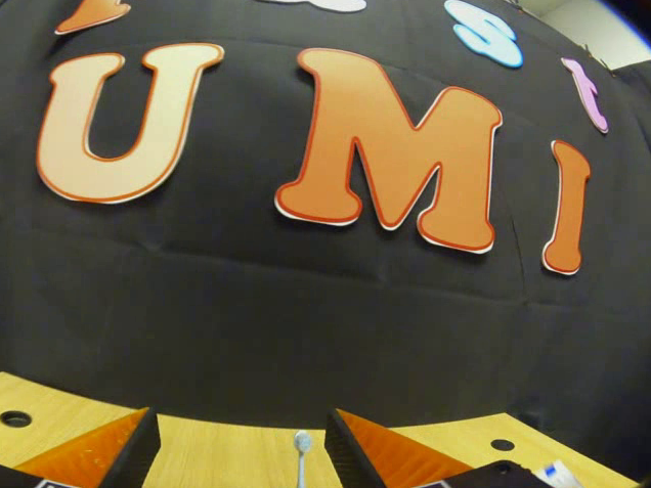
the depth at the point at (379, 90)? 47.6 cm
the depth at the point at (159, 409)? 42.6 cm
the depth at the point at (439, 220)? 50.7 cm
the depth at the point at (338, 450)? 12.0 cm
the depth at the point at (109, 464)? 6.9 cm
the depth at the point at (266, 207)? 45.2 cm
